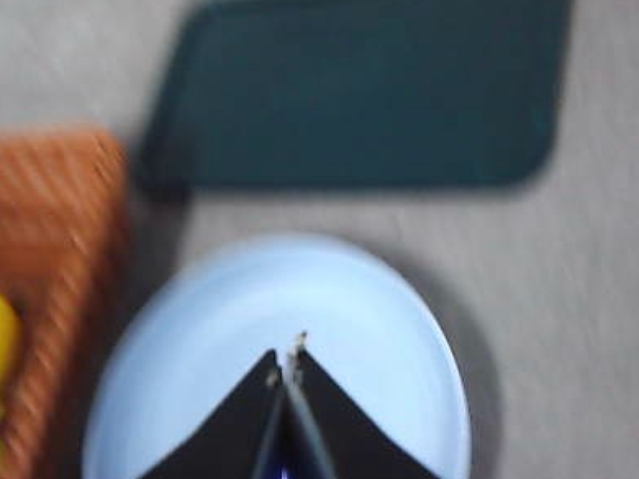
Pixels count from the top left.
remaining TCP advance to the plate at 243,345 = 25 centimetres.
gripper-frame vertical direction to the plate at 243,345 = Down.
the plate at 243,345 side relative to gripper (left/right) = Left.
